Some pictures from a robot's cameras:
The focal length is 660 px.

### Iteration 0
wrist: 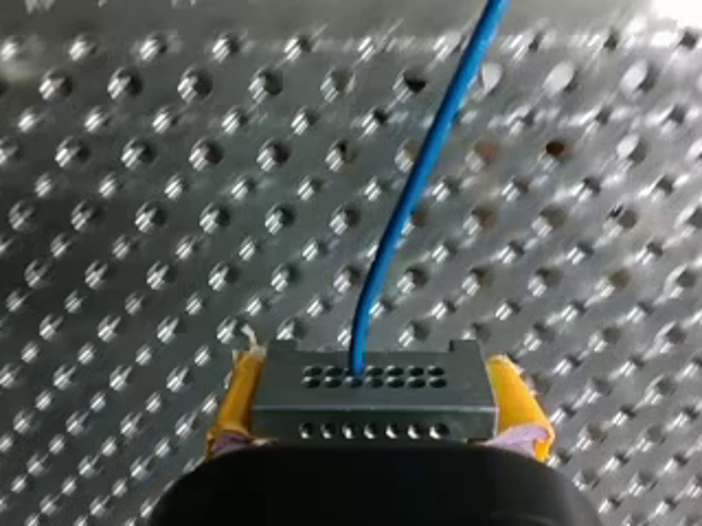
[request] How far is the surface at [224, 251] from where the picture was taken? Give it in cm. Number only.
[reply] 20.7
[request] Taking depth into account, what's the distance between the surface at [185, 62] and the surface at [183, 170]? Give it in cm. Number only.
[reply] 3.1
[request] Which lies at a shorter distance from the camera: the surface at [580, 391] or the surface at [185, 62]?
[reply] surface at [185, 62]
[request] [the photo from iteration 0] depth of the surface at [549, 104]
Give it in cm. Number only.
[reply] 18.1

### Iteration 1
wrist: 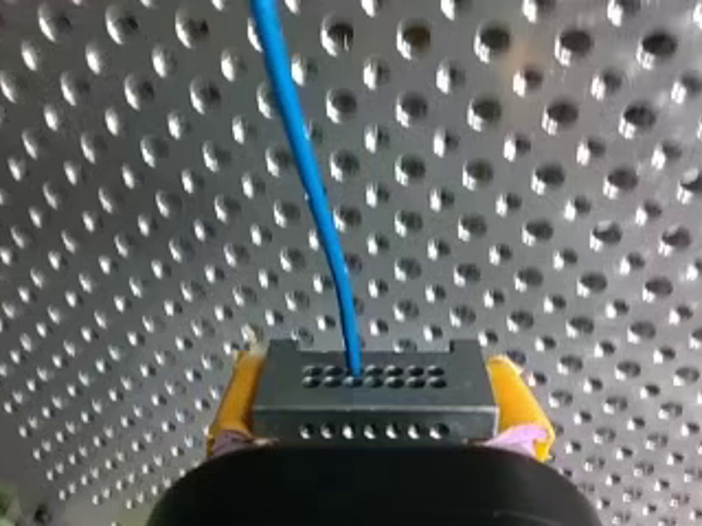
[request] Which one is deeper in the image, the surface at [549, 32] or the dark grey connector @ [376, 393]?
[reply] surface at [549, 32]
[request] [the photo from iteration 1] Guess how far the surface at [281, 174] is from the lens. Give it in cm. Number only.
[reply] 20.9
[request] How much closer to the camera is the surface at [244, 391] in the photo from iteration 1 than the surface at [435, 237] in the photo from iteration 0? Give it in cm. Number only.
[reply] 8.1
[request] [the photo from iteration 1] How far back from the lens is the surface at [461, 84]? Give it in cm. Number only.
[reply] 18.0
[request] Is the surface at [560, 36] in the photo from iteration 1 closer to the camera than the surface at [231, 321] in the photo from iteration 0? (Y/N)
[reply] Y
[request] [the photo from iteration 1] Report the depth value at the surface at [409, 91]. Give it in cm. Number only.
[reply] 18.3
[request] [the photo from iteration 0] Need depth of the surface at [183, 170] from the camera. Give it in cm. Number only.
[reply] 19.7
